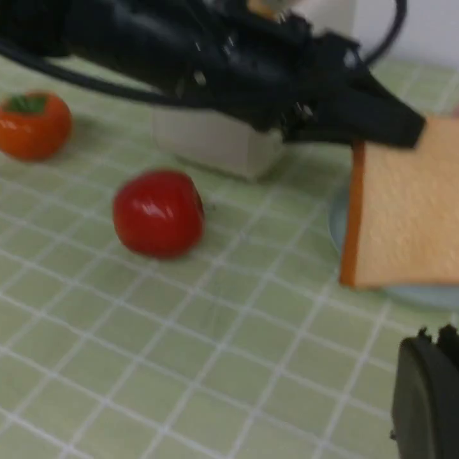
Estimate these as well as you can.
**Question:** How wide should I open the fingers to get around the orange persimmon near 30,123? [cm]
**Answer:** 8.5 centimetres.

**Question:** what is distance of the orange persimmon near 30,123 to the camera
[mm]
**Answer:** 594 millimetres.

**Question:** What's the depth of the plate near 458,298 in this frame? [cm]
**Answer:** 44.8 centimetres.

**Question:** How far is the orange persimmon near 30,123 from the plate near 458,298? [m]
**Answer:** 0.435 metres.

